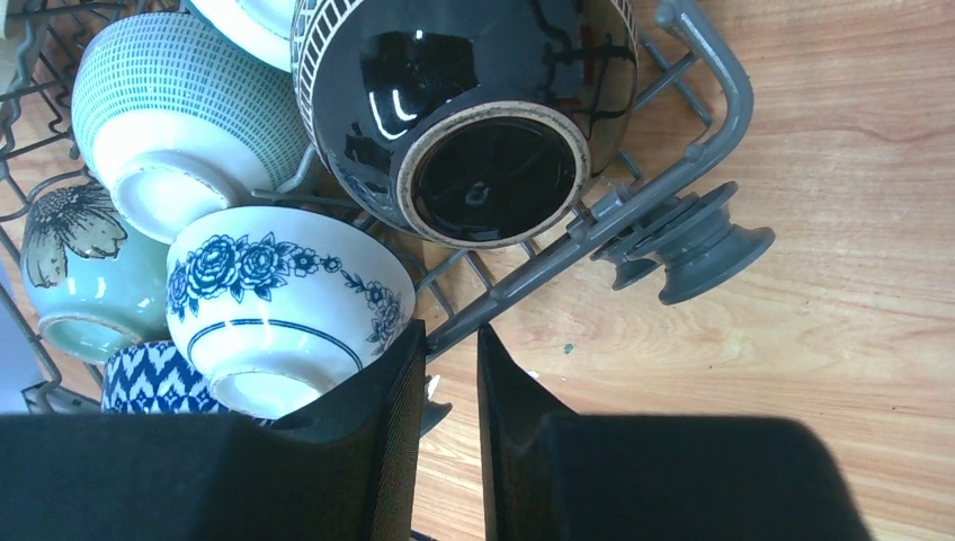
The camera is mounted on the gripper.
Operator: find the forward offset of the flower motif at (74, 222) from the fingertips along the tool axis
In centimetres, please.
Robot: approximately 9.6 cm
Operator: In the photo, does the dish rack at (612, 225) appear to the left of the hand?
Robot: no
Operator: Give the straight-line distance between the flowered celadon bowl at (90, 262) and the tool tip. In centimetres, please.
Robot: approximately 21.4 cm
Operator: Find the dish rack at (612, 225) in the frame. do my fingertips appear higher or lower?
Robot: lower
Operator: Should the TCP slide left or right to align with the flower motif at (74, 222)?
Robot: left
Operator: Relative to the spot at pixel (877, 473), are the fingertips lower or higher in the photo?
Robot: higher
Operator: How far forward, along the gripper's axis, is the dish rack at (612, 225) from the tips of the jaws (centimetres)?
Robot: approximately 0.8 cm
